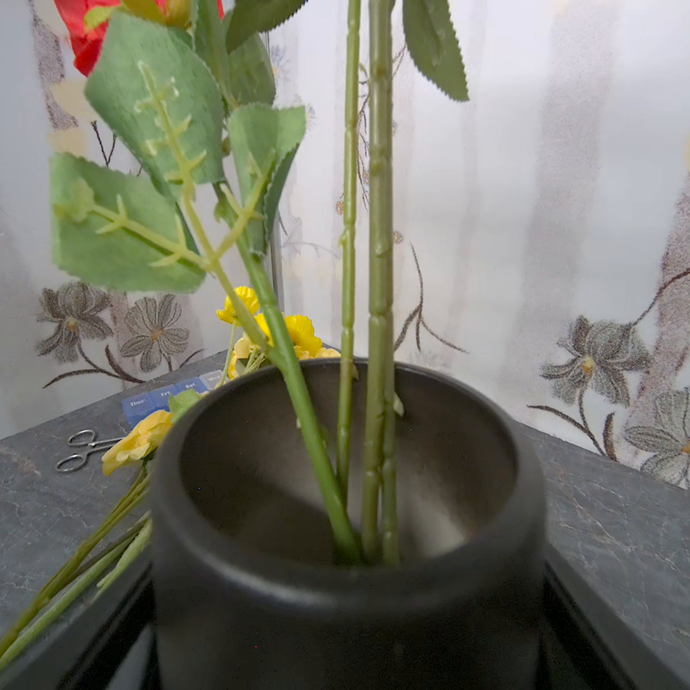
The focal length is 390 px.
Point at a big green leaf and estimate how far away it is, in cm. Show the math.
Pixel: (111, 260)
Edge pixels: (107, 287), (140, 177)
Span in the image = sqrt((140 - 107)**2 + (287 - 177)**2) = 115 px
True span ~ 2.6 cm
Depth = focal length * true span / span in the image = 390 * 2.6 / 115 = 8.8 cm
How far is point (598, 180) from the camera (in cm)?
37.1
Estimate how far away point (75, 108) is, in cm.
45.0
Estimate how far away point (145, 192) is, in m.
0.093
